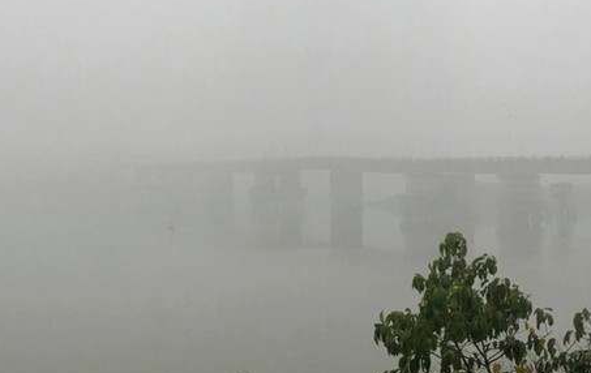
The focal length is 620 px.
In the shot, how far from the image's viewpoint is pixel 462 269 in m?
4.77

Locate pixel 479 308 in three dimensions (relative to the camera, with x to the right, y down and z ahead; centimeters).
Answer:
(133, 88, 447)

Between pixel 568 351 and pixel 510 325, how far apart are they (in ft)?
2.07

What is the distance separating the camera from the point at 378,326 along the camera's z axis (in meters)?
4.57

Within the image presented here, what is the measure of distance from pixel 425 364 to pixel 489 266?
1135 mm

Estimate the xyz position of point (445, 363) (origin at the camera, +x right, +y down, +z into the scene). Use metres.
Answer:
(1.07, 1.24, 4.43)

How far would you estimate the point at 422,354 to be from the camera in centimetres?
415

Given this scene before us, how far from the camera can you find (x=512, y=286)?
5061mm

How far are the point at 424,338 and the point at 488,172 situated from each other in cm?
3592

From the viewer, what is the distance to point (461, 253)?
4940 millimetres

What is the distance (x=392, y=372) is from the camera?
4444 millimetres

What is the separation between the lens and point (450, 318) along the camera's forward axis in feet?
14.3

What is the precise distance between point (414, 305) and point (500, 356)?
2407 centimetres

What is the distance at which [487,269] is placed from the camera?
16.0 feet

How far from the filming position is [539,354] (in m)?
4.84

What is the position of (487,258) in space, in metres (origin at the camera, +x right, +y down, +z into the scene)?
(1.56, 0.58, 4.99)
